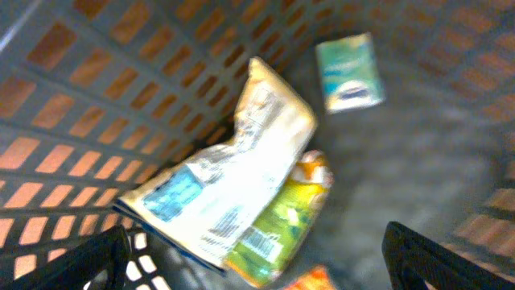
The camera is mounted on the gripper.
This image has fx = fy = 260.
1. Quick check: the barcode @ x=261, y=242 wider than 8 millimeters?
yes
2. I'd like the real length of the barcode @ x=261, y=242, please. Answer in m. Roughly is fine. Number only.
0.03
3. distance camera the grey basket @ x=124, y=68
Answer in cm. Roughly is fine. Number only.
17
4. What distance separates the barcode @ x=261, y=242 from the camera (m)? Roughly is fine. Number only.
0.24
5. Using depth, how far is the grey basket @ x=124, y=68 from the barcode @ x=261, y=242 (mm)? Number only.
179
